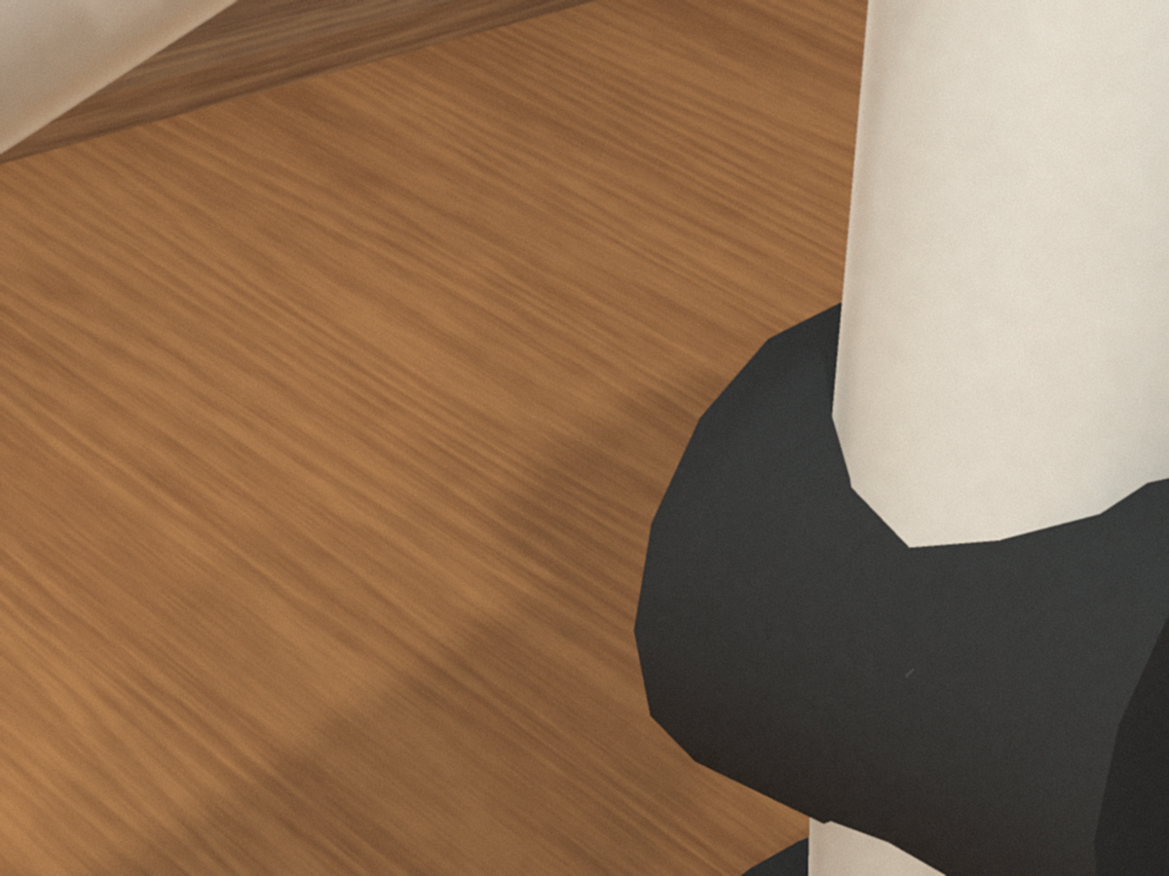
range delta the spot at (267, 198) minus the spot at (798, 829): 33.5 cm.
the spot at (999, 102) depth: 59.4 cm.
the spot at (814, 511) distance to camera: 64.7 cm.
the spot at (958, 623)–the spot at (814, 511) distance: 3.9 cm.
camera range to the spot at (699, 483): 66.3 cm.
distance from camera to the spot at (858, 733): 63.9 cm.
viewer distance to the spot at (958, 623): 62.4 cm.
